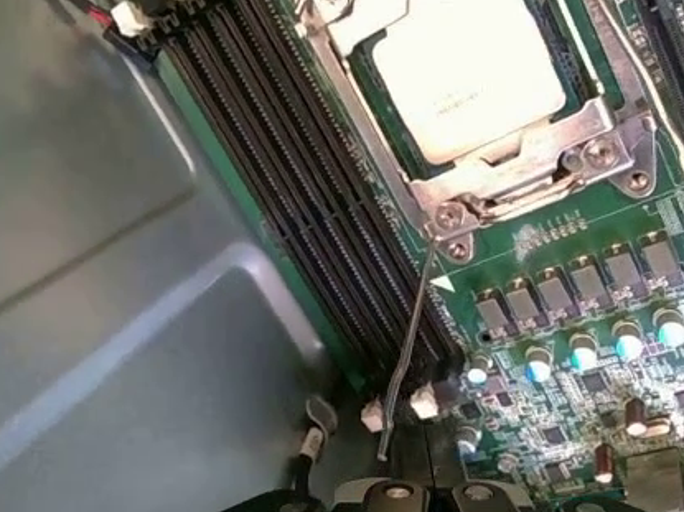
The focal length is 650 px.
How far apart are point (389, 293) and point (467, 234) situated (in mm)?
34

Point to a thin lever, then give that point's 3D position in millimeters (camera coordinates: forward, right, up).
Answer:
[407, 348], at (211, 22, -30)

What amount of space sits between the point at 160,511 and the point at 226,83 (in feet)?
0.406

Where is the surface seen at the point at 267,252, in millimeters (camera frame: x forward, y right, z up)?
(230, -26, 1)

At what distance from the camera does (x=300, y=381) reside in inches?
9.04

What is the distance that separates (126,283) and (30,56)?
0.217 ft

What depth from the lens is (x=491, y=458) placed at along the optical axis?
234 mm

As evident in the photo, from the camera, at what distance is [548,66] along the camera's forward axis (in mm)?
164

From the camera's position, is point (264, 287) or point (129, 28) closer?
point (129, 28)

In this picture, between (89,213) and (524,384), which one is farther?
(524,384)

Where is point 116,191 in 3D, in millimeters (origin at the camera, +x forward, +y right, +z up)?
(186, -64, 18)

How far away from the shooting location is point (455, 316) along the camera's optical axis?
214 millimetres

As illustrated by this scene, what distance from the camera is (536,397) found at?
0.216m

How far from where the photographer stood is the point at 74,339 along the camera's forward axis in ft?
0.522

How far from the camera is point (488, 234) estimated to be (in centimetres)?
19.7

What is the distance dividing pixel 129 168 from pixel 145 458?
83mm

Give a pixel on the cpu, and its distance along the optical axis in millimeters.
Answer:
(470,69), 171 millimeters

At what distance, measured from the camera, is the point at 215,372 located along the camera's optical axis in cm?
19.5

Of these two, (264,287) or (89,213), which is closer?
(89,213)
